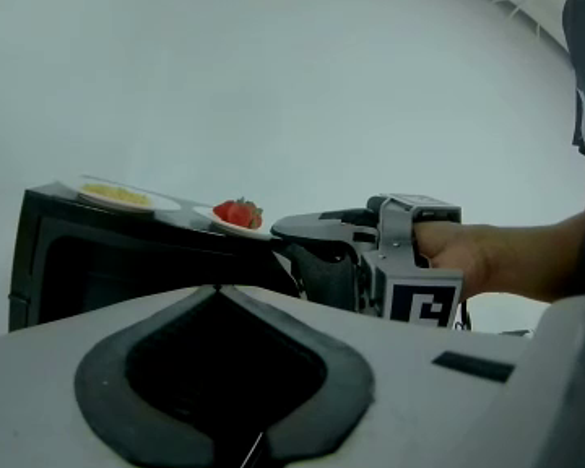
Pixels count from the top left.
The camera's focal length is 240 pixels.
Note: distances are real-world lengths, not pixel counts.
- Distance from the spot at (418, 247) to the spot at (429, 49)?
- around 138.5 centimetres
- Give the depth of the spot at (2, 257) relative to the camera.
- around 32.4 centimetres
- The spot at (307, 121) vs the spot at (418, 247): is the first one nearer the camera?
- no
